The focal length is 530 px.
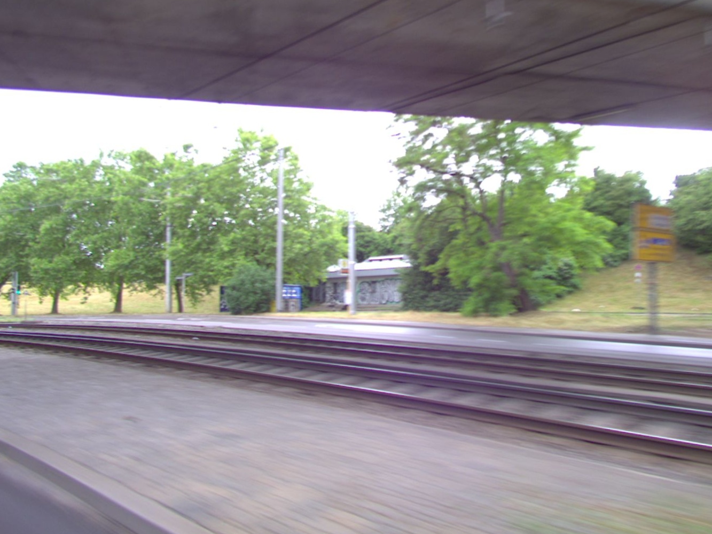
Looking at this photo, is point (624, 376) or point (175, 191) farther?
point (175, 191)

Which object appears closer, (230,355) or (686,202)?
(230,355)

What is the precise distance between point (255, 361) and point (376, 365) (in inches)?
119

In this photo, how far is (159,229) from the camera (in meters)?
45.3

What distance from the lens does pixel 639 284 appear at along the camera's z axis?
39.8m

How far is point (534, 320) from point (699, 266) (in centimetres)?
2257

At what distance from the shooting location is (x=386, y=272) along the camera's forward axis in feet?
164

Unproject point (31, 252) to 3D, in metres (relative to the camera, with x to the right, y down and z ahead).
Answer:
(-31.47, -1.28, 53.40)

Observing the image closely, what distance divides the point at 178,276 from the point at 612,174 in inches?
1478

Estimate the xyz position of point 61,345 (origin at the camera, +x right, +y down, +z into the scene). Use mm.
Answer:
(-9720, 2541, 18017)

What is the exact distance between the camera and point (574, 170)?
26525 millimetres

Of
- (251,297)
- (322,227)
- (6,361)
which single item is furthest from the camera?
(322,227)

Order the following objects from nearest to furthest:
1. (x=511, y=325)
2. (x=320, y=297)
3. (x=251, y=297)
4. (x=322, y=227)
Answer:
(x=511, y=325) < (x=251, y=297) < (x=322, y=227) < (x=320, y=297)

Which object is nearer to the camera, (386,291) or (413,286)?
(413,286)

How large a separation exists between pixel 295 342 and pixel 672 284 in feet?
110

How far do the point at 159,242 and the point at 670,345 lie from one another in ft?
132

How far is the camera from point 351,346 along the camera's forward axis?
14972 mm

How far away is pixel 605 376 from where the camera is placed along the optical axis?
27.7ft

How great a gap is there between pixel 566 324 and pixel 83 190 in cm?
4485

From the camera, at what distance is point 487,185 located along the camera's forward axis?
3520 cm

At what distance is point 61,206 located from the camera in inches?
2024

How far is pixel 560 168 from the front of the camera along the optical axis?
27199 millimetres

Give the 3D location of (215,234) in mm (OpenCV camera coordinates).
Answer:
(-10882, -2433, 42074)
